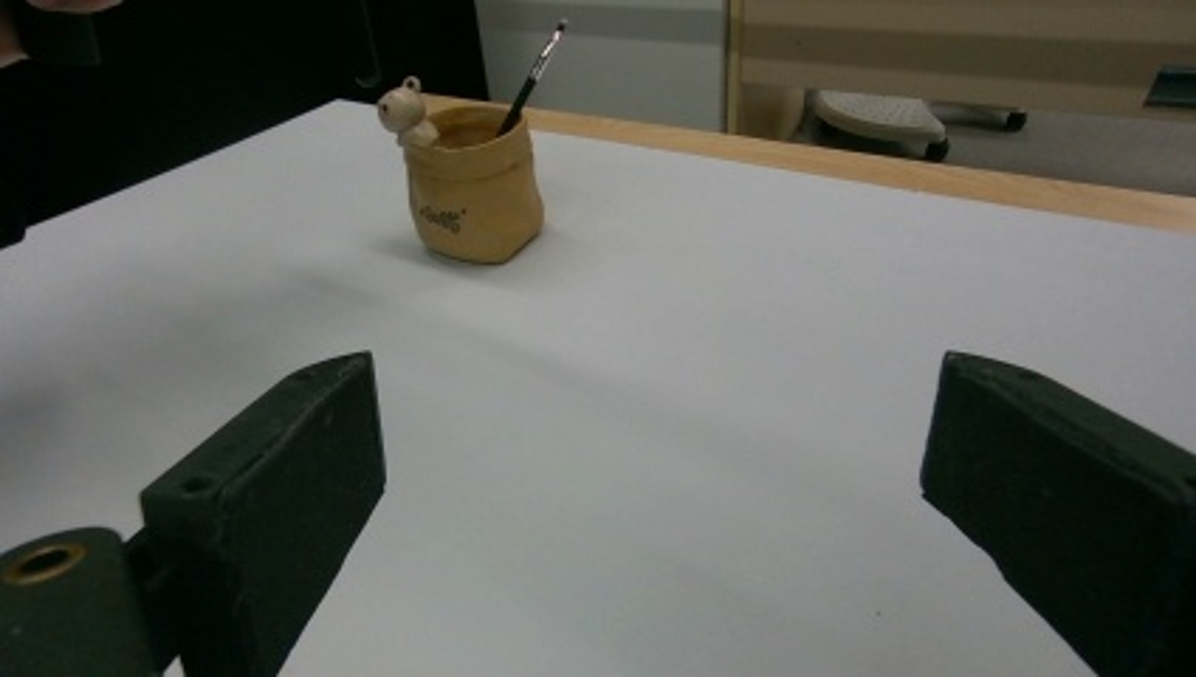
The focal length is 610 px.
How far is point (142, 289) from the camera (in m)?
0.402
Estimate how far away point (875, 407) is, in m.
0.265
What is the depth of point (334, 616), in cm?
21.2
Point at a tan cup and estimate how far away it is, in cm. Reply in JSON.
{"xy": [472, 173], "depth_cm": 34.6}
